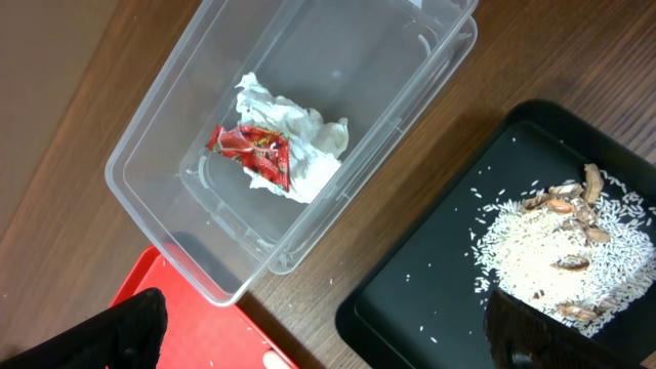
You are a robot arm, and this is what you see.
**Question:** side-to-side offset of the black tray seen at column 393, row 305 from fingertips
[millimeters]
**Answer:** 67 mm to the right

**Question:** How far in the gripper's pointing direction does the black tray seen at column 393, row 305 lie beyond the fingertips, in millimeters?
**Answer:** about 179 mm

